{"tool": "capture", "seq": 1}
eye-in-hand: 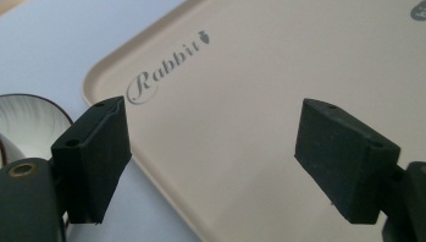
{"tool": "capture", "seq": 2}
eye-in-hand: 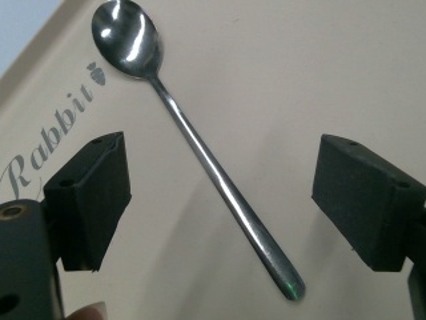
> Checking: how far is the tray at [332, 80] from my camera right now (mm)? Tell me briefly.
149 millimetres from the camera.
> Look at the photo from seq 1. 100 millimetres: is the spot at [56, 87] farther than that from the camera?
Yes
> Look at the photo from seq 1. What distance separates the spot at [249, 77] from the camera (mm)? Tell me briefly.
About 225 millimetres.
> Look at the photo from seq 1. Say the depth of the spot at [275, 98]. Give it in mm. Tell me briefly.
Roughly 210 millimetres.
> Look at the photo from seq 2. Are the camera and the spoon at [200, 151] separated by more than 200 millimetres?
No
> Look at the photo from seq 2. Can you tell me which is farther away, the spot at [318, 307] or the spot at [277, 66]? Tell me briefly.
Farther: the spot at [277, 66]
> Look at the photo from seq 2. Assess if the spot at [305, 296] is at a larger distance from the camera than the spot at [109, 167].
Yes
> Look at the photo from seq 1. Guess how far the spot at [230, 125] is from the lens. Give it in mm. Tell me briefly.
203 millimetres, roughly.
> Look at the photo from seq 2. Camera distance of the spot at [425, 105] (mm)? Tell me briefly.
About 139 millimetres.
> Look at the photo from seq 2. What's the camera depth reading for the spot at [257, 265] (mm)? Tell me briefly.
About 129 millimetres.
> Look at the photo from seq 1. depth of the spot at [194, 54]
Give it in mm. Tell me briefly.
249 millimetres from the camera.
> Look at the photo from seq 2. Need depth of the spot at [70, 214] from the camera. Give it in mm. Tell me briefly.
The spot at [70, 214] sits about 72 millimetres away.
